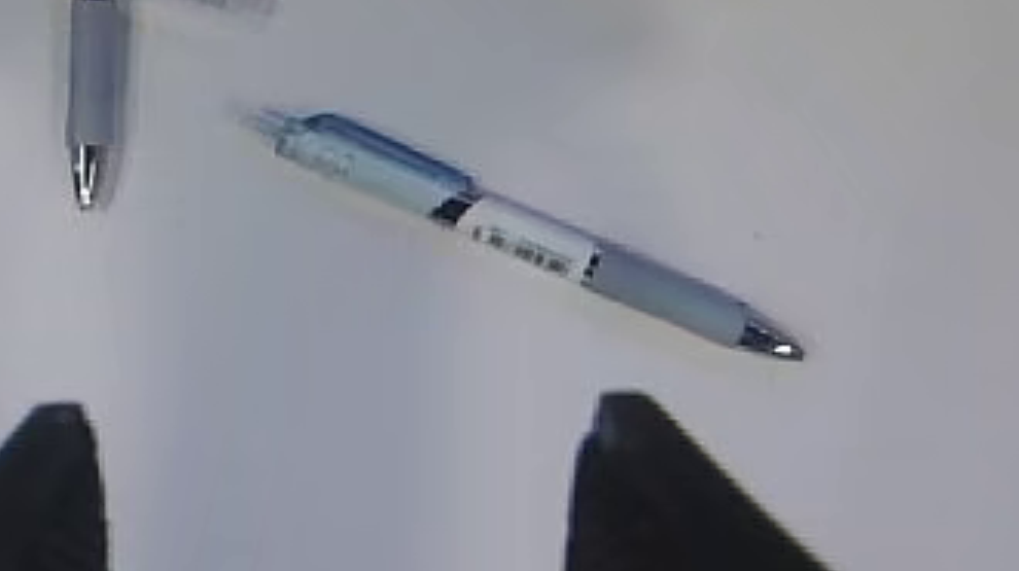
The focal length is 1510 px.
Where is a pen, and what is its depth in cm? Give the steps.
Location: (338, 149)
Opposite edges: (257, 112), (800, 350)
Apparent span = √((800 - 257)² + (350 - 112)²) = 593 px
Actual span ≈ 14.7 cm
Depth = focal length · actual span / apparent span = 1510 · 14.7 / 593 = 37.4 cm
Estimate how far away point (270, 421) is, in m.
0.38
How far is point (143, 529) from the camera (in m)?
0.37
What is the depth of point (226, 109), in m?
0.39
